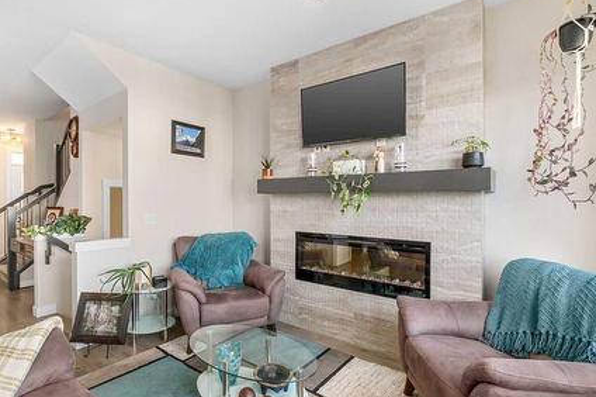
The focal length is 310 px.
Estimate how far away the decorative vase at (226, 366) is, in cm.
164.6
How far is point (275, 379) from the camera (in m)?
1.546
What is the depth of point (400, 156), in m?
2.432
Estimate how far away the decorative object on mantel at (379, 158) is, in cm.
252.7
